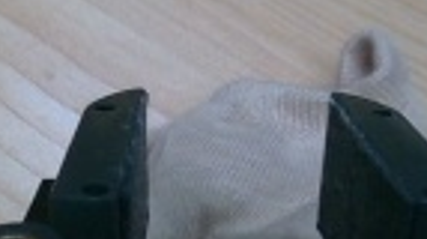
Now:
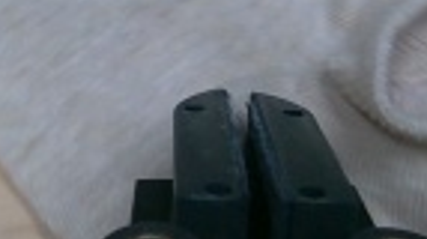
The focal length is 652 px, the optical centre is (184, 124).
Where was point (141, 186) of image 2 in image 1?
on the gripper
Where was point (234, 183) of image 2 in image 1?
on the gripper
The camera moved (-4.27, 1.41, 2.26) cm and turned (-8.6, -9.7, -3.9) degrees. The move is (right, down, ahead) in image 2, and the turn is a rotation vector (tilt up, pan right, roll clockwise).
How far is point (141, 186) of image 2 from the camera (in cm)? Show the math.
Same point in image 1: it moves with the camera, so can't triangulate
Depth by eye ≈ 8.8 cm
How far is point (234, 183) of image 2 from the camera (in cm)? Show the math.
Same point in image 1: it moves with the camera, so can't triangulate
Depth by eye ≈ 7.7 cm
